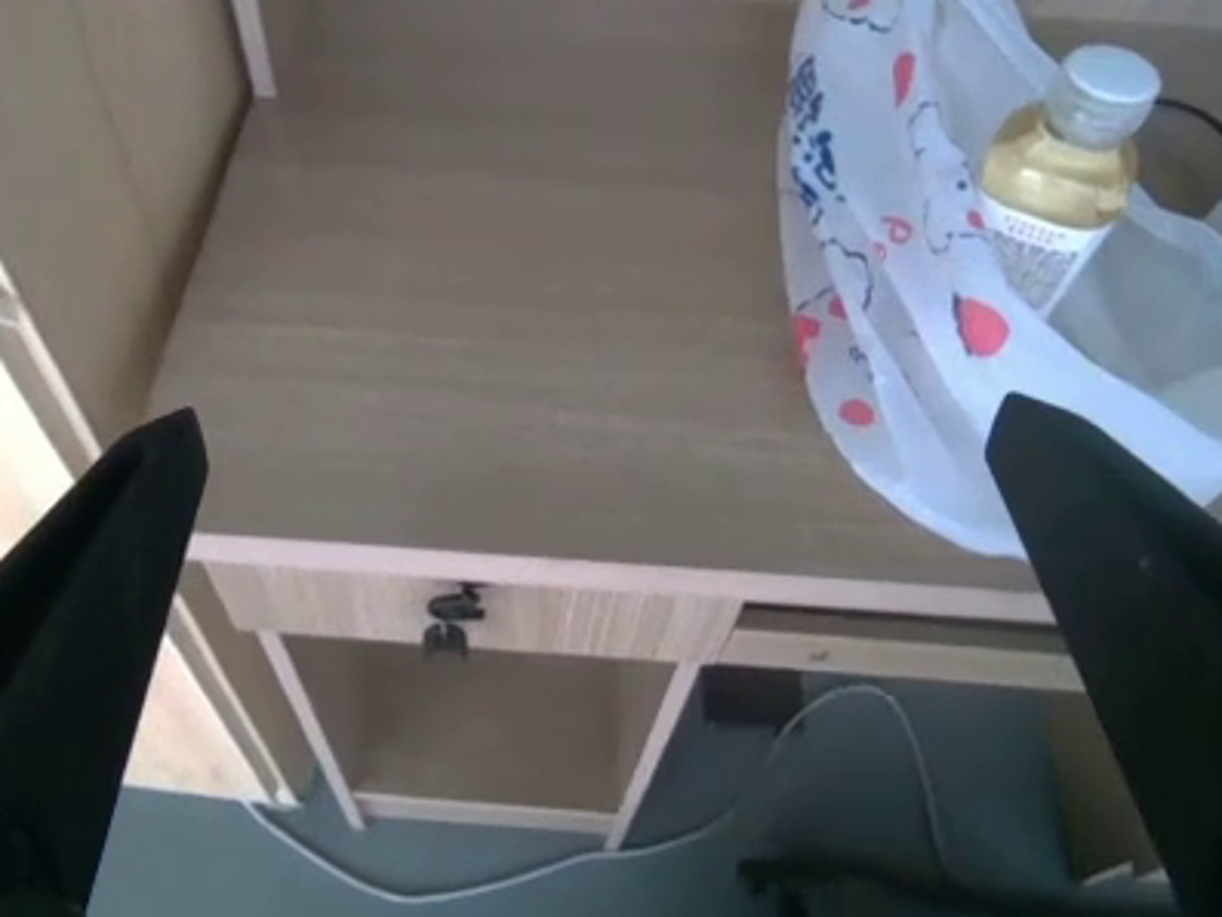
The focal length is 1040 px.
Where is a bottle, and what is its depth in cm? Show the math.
Location: (1063, 149)
Edge pixels: (1005, 123), (1125, 209)
Apparent size = sqrt((1125 - 1005)^2 + (209 - 123)^2) = 148 px
Physical size ≈ 6.0 cm
Depth = focal length * physical size / apparent size = 1040 * 6.0 / 148 = 42.2 cm
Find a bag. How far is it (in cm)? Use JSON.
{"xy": [1158, 355], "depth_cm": 51.2}
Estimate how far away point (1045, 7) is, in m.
0.705
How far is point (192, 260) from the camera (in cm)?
60.6
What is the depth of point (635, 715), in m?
0.875
